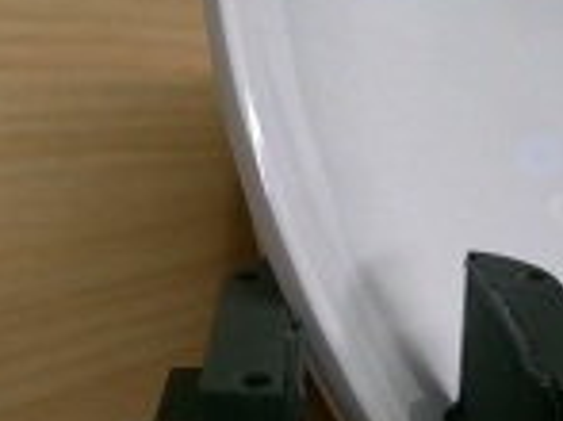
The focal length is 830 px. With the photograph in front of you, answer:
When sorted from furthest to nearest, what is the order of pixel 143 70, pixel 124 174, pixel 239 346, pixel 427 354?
pixel 143 70, pixel 124 174, pixel 427 354, pixel 239 346

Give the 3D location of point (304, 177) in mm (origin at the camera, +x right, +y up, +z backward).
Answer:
(3, 4, -110)

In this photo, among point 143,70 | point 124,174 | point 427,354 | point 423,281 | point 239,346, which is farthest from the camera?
point 143,70

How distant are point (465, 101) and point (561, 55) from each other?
4.5 centimetres

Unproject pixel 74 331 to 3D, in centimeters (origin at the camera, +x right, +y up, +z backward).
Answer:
(-3.7, -2.2, -14.8)

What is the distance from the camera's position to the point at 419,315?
139mm

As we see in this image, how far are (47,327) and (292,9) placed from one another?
2.90 inches

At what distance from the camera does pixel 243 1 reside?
111mm

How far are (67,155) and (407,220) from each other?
0.07 metres

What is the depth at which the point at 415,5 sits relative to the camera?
0.19 metres

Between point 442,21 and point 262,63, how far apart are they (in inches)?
3.89

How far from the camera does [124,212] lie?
17.0 centimetres

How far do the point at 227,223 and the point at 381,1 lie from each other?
0.06 meters

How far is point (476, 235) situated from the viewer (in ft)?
0.58

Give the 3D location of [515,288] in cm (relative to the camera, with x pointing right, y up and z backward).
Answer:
(2.6, -0.9, -9.3)

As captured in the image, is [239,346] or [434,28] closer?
[239,346]

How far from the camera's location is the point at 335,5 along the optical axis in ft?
0.57

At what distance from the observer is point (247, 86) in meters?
0.10

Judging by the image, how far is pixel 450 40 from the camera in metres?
0.20

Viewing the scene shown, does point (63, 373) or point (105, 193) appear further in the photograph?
point (105, 193)

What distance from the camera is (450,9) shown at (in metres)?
0.20

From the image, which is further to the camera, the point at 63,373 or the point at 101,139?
the point at 101,139
